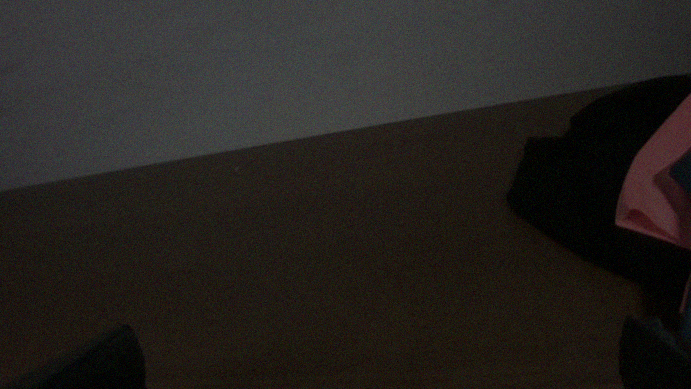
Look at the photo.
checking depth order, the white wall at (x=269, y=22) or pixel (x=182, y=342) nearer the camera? pixel (x=182, y=342)
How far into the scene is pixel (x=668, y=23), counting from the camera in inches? 20.7 inches
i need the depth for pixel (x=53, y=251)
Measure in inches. 20.9 inches
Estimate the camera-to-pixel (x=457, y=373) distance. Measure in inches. 11.1 inches
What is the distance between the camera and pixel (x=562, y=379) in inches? 10.3 inches
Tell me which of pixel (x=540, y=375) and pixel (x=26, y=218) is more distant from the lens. pixel (x=26, y=218)
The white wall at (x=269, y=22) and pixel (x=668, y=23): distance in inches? 18.8 inches
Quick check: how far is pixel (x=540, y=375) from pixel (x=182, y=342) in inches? 10.0 inches
